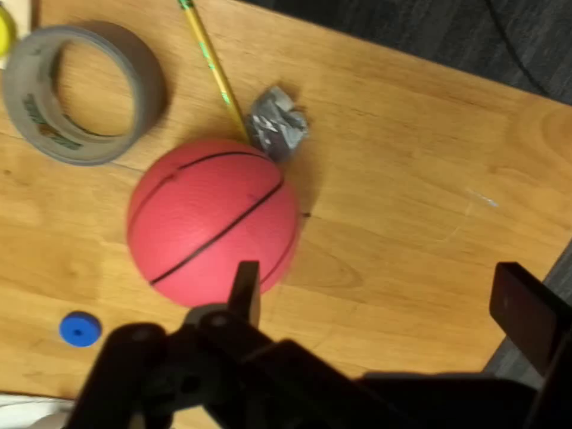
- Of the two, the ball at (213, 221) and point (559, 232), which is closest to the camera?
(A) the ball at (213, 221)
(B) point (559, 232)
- A
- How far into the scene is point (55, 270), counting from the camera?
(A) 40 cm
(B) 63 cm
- A
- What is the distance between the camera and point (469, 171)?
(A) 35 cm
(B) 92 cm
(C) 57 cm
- A
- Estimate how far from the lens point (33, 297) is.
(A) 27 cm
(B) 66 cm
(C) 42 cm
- C
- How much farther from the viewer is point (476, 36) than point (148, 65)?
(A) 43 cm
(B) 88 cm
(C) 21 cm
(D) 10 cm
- B
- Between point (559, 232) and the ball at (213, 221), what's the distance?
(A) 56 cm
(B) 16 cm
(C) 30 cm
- C
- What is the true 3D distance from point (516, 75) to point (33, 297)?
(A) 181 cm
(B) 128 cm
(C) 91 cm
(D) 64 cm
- B
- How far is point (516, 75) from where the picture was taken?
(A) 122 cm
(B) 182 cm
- A
